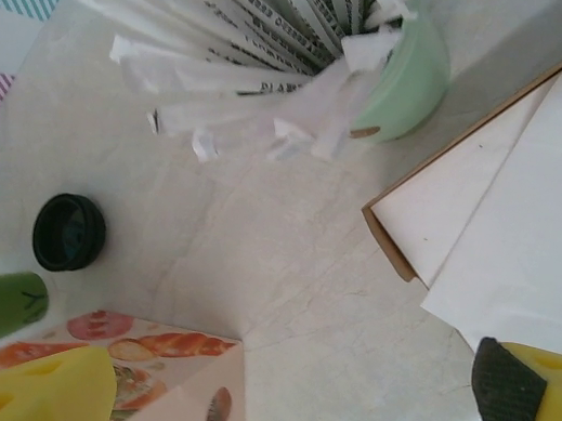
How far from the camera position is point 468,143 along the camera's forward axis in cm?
27.9

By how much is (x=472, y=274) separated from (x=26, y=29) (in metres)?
0.556

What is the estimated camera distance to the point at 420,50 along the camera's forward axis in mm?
219

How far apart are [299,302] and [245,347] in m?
0.082

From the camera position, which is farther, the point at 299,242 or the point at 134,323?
the point at 134,323

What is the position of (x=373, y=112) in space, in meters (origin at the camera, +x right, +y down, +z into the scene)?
(0.049, -0.052, 0.223)

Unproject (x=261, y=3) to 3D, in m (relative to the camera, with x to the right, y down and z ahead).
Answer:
(-0.010, -0.102, 0.209)

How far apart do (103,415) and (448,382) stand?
1.041 feet

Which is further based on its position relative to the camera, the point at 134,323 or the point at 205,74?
the point at 134,323

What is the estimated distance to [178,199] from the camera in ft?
1.472

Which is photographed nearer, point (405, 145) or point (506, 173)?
point (506, 173)

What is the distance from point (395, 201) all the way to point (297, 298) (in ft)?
0.471

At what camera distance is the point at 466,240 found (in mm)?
286

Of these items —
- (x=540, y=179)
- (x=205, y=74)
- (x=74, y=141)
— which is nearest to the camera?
(x=205, y=74)

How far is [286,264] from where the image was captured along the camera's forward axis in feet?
1.303

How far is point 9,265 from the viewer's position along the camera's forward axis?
0.598 metres

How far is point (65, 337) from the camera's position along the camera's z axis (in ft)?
1.429

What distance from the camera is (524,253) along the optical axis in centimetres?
27.0

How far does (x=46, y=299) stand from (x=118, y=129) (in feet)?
0.794

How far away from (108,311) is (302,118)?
45.6 cm

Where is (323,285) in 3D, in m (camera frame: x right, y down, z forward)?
(0.038, 0.067, 0.382)

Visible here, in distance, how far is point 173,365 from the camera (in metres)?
0.374

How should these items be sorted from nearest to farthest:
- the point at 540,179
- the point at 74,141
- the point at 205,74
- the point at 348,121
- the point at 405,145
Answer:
the point at 348,121 < the point at 205,74 < the point at 540,179 < the point at 405,145 < the point at 74,141
